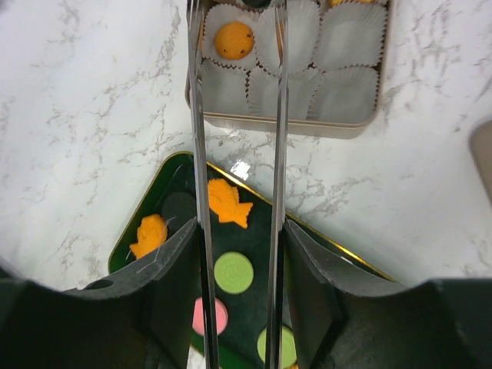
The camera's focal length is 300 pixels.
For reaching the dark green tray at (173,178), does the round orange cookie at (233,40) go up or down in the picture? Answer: Down.
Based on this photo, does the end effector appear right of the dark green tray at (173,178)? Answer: Yes.
